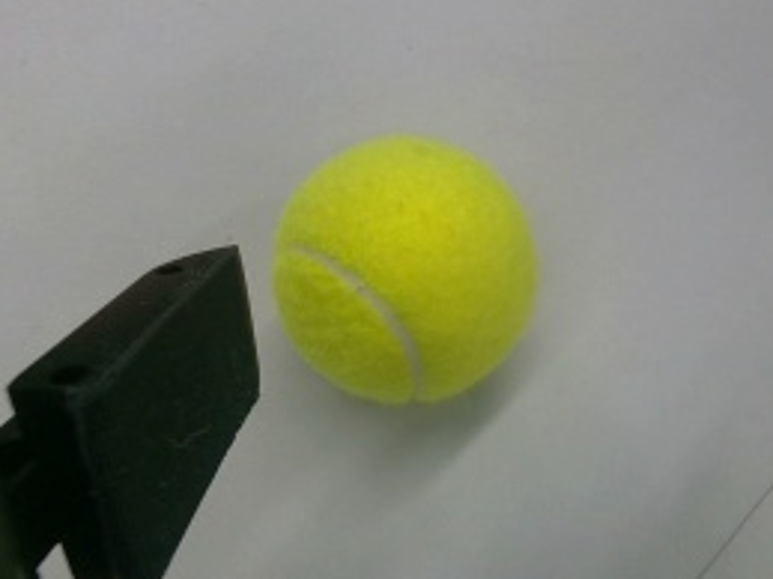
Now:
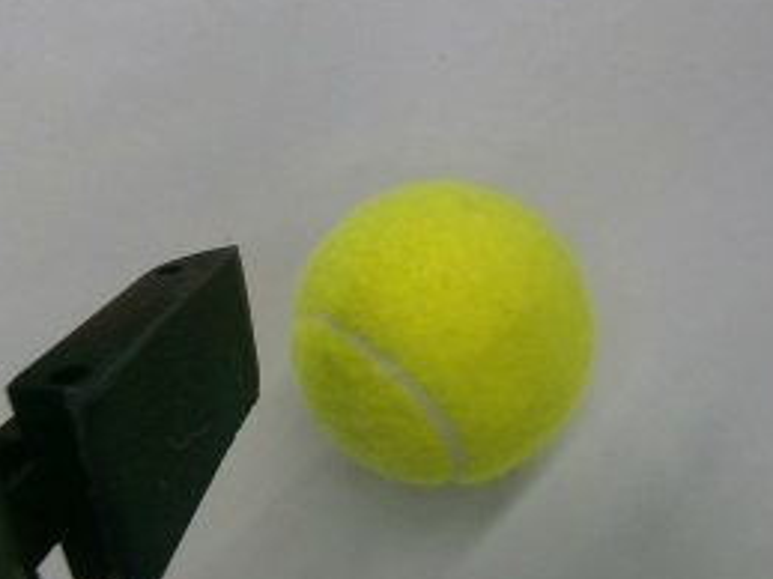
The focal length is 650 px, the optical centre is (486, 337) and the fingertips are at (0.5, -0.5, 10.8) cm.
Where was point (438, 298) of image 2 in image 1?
[394, 222]
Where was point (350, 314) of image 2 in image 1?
[321, 240]
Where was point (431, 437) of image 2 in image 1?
[391, 343]
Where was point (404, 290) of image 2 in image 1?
[366, 217]
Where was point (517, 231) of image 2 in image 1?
[464, 172]
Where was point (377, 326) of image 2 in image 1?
[343, 248]
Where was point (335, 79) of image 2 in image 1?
[314, 67]
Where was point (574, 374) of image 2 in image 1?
[519, 294]
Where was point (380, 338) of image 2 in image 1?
[346, 257]
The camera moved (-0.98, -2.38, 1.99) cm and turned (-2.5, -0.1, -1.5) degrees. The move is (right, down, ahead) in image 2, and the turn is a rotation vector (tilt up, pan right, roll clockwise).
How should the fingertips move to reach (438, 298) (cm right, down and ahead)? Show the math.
Same point in image 1: (394, 222)
Lens distortion: small
Without the rotation = (394, 222) rotated by (2.5, 0.1, 1.5) degrees = (398, 190)
Shift in y = 190 - 298 = -108 px
Pixels from centre = 190 - 337 = -147 px
Depth = (focal length * move down - pixels from centre * move ahead) / shift = (650 * (-2.38) - (-147) * 1.99) / (-108) = (-1547 - (-292.53)) / (-108) = -1254.47 / (-108) = 11.6 cm
Right of the camera = (x - centre x) * depth / focal length = (438 - 486) * 11.6 / 650 = -0.9 cm
Down from the camera = (y - centre y) * depth / focal length = (298 - 337) * 11.6 / 650 = -0.7 cm
Offset = (right, down, depth) - fingertips = (-0.9, -0.7, 11.6) - (0.5, -0.5, 10.8) = (-1.4, -0.2, 0.8) cm
Between the fingers? maybe
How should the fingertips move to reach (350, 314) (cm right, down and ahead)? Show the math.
Same point in image 1: (321, 240)
Lens distortion: small
Without the rotation = (321, 240) rotated by (2.5, 0.1, 1.5) degrees = (324, 207)
Shift in y = 207 - 314 = -107 px
Pixels from centre = 207 - 337 = -130 px
Depth = (focal length * move down - pixels from centre * move ahead) / shift = (650 * (-2.38) - (-130) * 1.99) / (-107) = (-1547 - (-258.7)) / (-107) = -1288.3 / (-107) = 12.0 cm
Right of the camera = (x - centre x) * depth / focal length = (350 - 486) * 12.0 / 650 = -2.5 cm
Down from the camera = (y - centre y) * depth / focal length = (314 - 337) * 12.0 / 650 = -0.4 cm
Offset = (right, down, depth) - fingertips = (-2.5, -0.4, 12.0) - (0.5, -0.5, 10.8) = (-3.0, 0.1, 1.2) cm
Between the fingers? maybe
